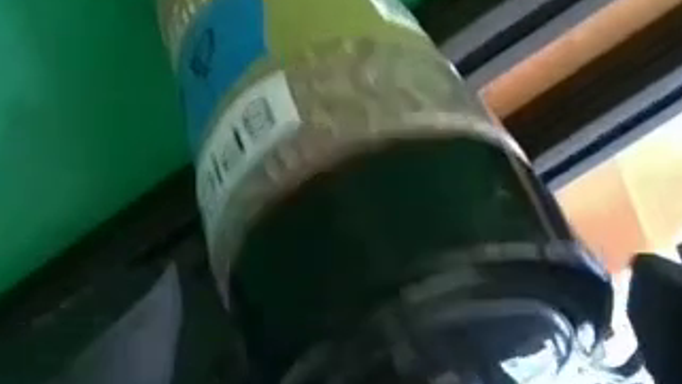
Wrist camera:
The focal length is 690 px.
Can you tell if the spot at pixel column 198, row 242 is closer to the camera than the spot at pixel column 281, row 329? No
Depth reading at the dark-lidded jar near column 332, row 202? Use a full sentence. Looking through the camera, the dark-lidded jar near column 332, row 202 is about 7.8 centimeters away.
How far does the camera sit from the spot at pixel column 479, row 353? Use a full sentence. The camera is separated from the spot at pixel column 479, row 353 by 7.7 centimeters.
Which is closer to where the photo was taken from, the spot at pixel column 230, row 26 or the spot at pixel column 455, row 363? Use a full sentence. Of the spot at pixel column 230, row 26 and the spot at pixel column 455, row 363, the shallower in depth is the spot at pixel column 455, row 363.
